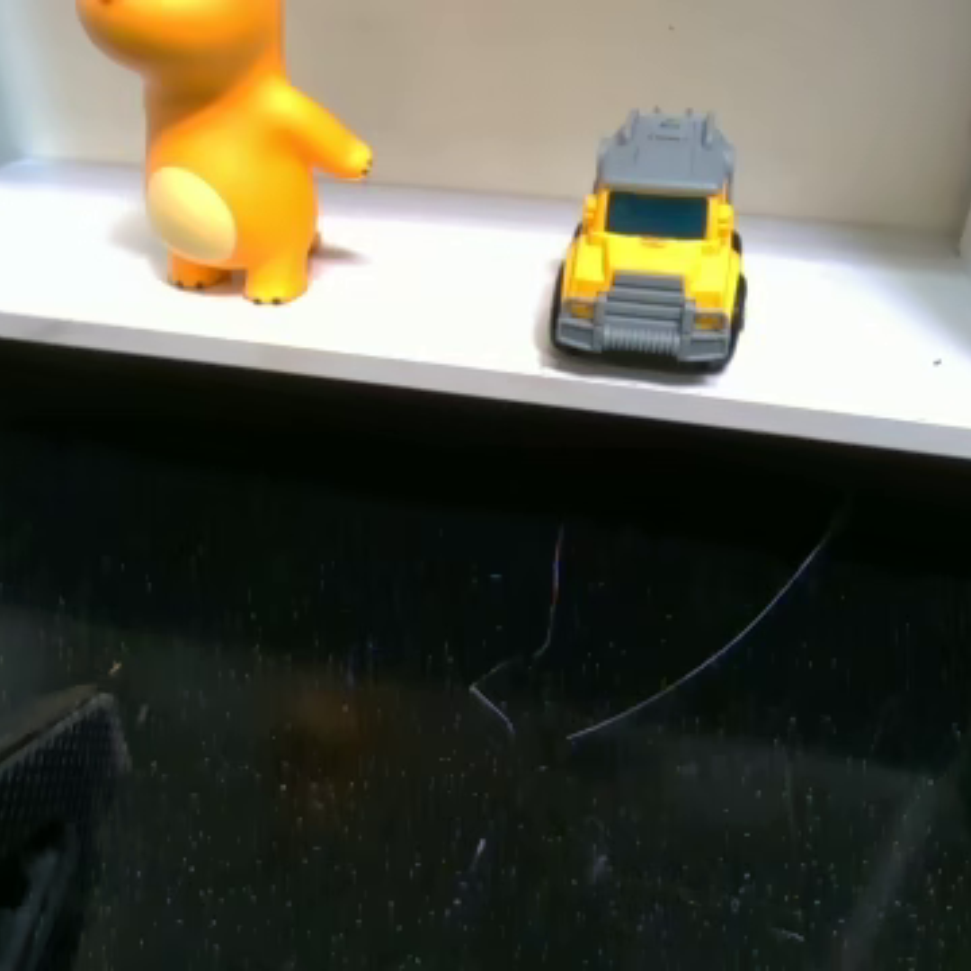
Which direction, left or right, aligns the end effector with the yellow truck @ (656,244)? right
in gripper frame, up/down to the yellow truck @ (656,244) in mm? 21 up
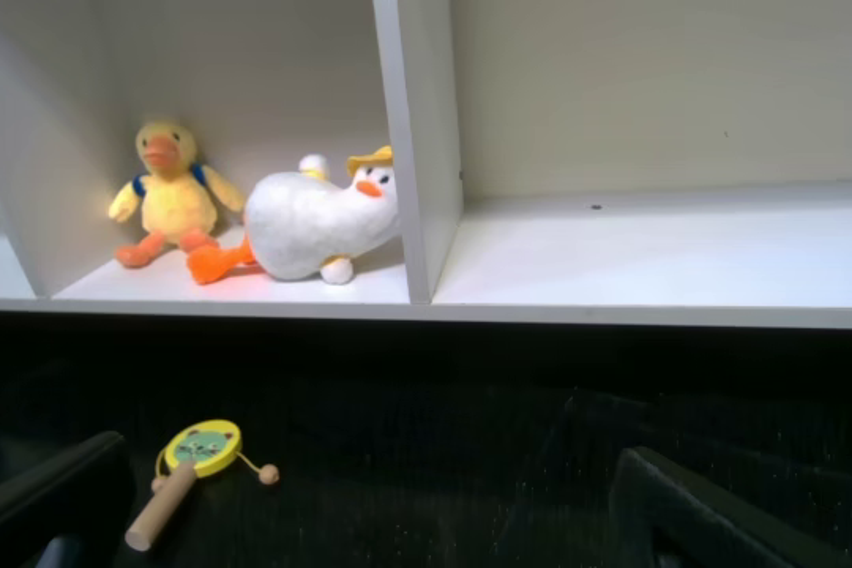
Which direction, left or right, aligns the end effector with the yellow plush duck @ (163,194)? left
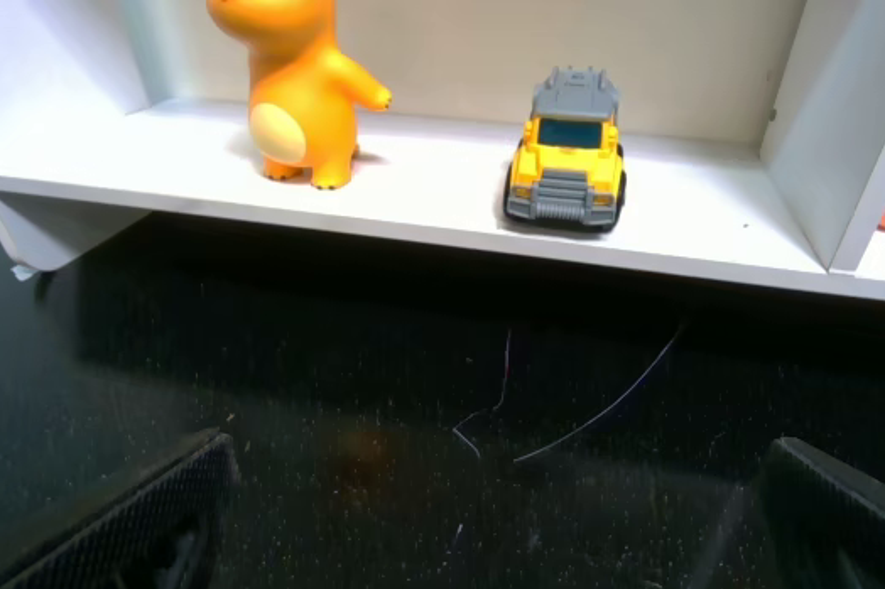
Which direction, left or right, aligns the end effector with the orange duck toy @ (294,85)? left
